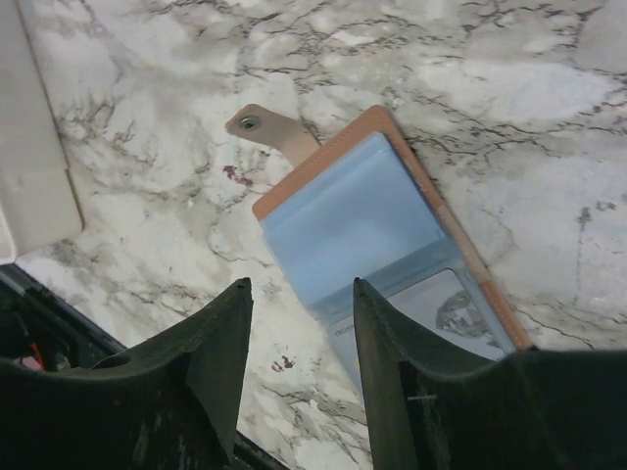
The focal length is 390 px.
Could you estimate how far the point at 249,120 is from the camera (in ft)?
0.599

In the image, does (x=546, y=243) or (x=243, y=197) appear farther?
(x=243, y=197)

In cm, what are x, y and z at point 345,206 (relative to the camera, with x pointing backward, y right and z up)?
(-20.0, 1.5, 1.6)

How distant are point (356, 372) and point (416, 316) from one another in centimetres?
6.1

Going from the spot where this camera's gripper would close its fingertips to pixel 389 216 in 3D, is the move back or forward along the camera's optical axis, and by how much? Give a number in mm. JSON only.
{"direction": "forward", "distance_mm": 40}

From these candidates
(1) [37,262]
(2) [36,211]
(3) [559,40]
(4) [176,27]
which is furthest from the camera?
(1) [37,262]

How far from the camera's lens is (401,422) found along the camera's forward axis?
0.210 feet

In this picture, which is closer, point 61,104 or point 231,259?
point 231,259

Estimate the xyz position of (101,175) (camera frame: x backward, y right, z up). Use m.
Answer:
(-0.321, -0.181, 0.052)

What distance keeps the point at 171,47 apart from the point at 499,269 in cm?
23.7

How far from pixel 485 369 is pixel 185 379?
0.188 feet

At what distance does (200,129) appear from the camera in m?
0.252

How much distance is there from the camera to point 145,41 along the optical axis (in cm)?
25.8

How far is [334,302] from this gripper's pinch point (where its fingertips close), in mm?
73

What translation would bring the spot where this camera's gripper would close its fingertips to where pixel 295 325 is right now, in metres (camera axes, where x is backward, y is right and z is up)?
(-0.105, -0.008, -0.039)

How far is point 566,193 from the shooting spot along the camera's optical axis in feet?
0.525

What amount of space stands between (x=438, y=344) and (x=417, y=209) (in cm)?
10.8

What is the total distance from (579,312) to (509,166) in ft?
0.236

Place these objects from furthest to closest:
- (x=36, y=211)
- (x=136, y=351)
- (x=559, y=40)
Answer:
(x=36, y=211) → (x=559, y=40) → (x=136, y=351)

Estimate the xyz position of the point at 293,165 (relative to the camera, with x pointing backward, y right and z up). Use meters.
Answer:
(-0.223, -0.013, 0.042)

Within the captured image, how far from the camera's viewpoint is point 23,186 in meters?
0.305

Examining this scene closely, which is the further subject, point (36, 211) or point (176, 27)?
point (36, 211)

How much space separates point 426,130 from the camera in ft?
0.597

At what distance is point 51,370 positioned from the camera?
45.9 centimetres

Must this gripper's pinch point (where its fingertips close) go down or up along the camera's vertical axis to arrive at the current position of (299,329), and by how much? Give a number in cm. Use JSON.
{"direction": "down", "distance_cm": 4.1}

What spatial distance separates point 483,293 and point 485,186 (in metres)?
0.050

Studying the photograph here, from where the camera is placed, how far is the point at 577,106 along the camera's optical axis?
15.1 cm
